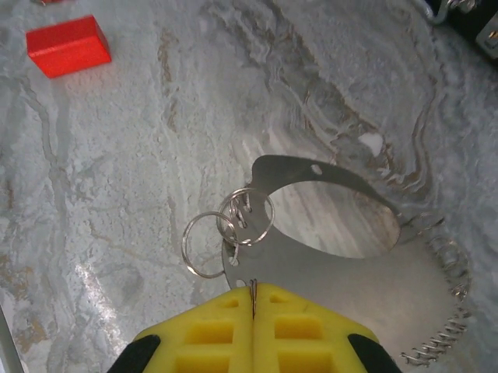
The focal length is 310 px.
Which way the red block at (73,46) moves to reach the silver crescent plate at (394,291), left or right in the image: right.
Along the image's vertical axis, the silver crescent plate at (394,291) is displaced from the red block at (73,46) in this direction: down.
